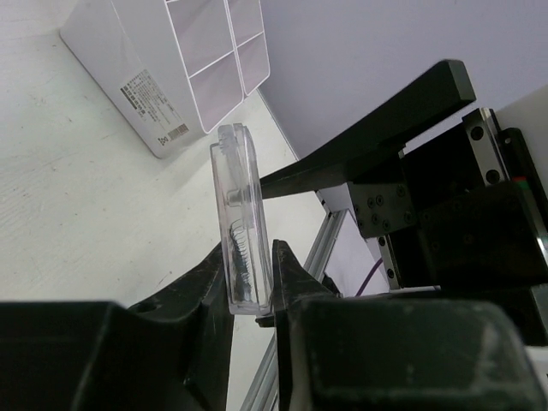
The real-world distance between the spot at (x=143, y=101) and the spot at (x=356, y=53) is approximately 37.3 cm.
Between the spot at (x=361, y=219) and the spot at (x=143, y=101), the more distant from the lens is the spot at (x=143, y=101).
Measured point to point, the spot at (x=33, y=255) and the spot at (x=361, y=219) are 22.7 cm apart.
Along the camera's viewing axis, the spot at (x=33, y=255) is 23.3 cm out.
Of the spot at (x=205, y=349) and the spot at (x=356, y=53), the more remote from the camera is the spot at (x=356, y=53).
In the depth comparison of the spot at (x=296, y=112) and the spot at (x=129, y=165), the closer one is the spot at (x=129, y=165).
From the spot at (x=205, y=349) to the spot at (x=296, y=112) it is 59.0 cm.
